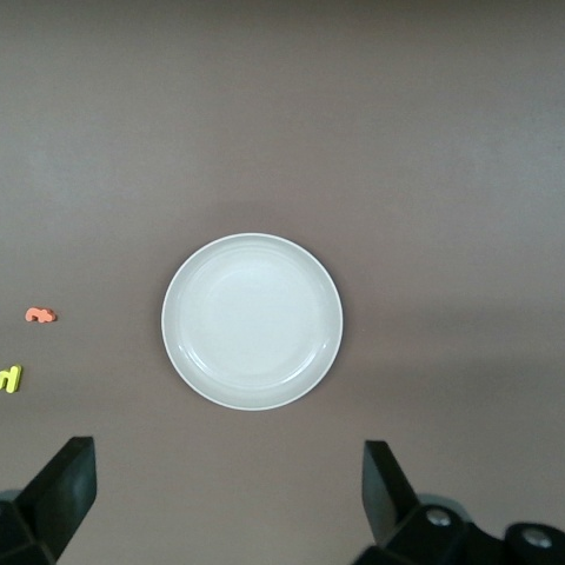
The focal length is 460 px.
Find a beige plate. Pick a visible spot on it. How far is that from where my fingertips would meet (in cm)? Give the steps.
Where the fingertips would meet: pixel (233, 450), depth: about 16.4 cm
Beige plate: pixel (251, 321), depth: about 52.0 cm
Ahead = object depth - fingertip depth = 52.0 - 16.4 = 35.6 cm
Right of the fingertips: about -0.3 cm
Down from the fingertips: about -1.7 cm
Straight-line distance = sqrt(ahead^2 + right^2 + down^2) = sqrt(35.6^2 + (-0.3)^2 + (-1.7)^2) = 35.6 cm
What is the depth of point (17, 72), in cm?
49.4
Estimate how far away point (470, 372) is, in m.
0.53
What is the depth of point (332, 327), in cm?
50.4
